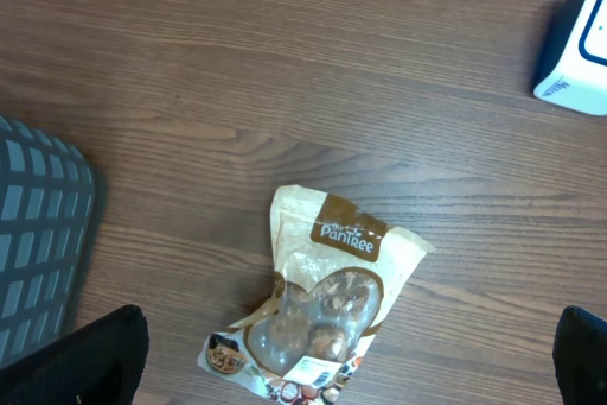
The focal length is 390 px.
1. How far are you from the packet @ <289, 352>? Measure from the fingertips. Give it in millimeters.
About 267 mm
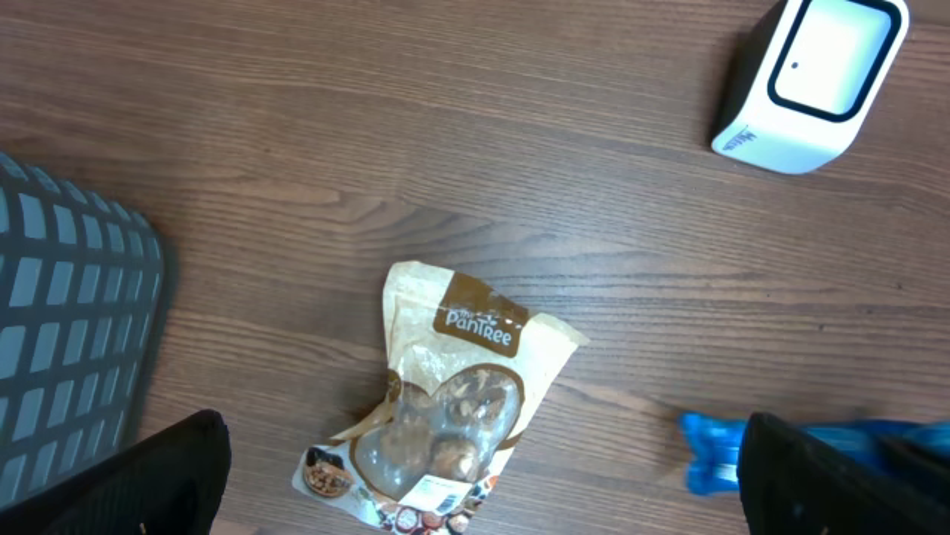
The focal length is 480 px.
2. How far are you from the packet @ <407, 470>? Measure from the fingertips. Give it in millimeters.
About 268 mm
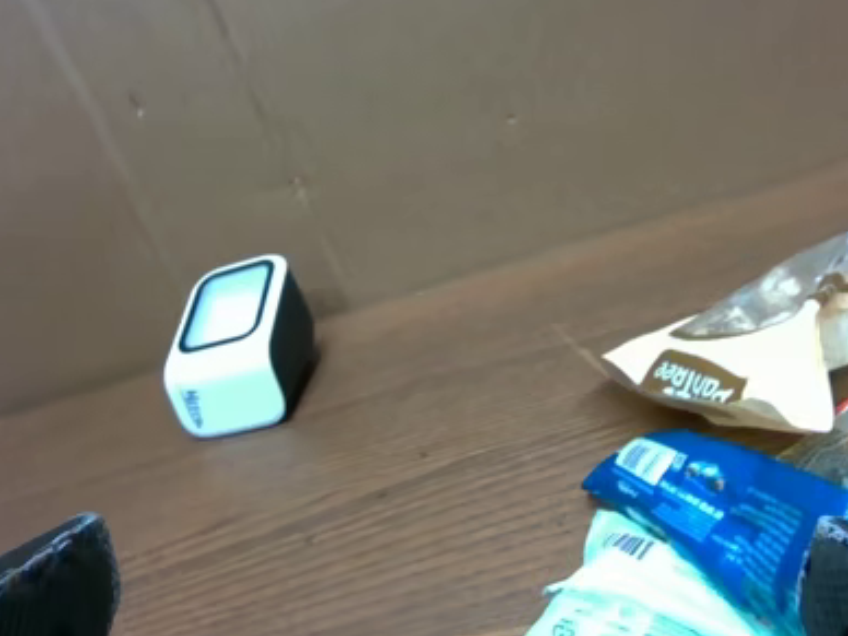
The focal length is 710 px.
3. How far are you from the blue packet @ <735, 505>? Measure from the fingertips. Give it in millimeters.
About 190 mm
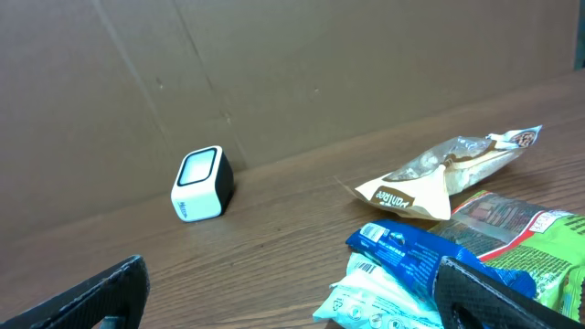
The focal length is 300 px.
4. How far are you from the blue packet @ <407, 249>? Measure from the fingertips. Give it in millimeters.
About 192 mm
